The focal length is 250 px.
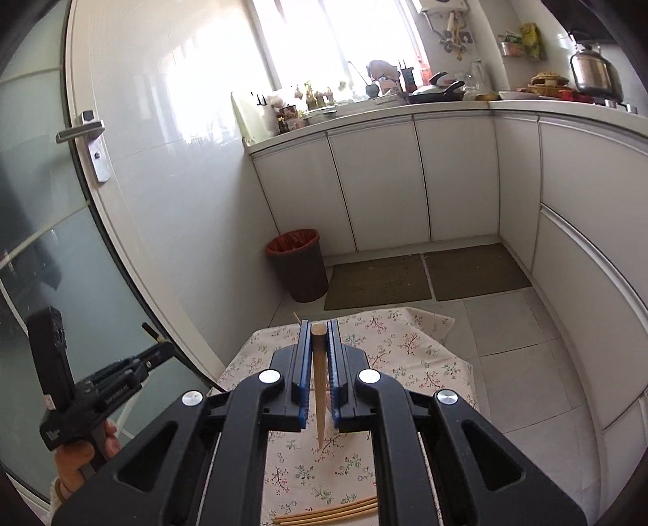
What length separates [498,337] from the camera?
2.349 ft

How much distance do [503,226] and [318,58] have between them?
63.34 inches

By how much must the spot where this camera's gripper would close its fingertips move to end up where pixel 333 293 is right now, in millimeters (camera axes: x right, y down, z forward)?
(66, 96, 1107)

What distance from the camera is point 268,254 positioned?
3.708 ft

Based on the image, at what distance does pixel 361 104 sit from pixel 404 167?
0.690 metres

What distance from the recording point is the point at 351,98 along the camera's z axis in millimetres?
1397

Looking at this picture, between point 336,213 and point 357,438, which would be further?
point 336,213

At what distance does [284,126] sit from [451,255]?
50.78 inches

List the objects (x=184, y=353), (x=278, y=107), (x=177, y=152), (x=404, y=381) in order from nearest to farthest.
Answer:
(x=404, y=381)
(x=184, y=353)
(x=177, y=152)
(x=278, y=107)

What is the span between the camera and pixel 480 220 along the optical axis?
3.575 ft

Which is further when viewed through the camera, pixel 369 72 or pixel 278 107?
pixel 278 107

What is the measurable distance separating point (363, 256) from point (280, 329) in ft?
2.610

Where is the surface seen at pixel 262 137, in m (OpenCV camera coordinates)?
(-0.319, -0.725, 1.235)

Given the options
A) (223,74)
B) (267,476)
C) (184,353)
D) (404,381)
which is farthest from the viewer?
(223,74)

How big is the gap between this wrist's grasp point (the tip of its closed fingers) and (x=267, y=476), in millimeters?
439

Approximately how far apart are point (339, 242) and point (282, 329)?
74.5cm

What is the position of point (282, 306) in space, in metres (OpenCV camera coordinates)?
(-0.196, 0.205, 1.274)

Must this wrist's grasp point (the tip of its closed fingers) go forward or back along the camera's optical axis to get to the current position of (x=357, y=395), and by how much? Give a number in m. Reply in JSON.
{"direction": "back", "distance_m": 0.060}

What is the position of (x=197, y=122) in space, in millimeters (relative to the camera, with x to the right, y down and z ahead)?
(-484, -570, 777)

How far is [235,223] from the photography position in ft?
3.324

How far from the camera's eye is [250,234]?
111.7 cm

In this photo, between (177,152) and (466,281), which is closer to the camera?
(177,152)

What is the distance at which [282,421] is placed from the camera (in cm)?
6.1

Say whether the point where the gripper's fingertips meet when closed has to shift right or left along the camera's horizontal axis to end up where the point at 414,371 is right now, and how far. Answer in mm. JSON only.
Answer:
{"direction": "right", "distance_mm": 203}

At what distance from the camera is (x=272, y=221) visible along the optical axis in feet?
4.348

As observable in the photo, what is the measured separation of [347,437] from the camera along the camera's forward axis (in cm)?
39.5

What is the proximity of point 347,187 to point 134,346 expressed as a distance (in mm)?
1074
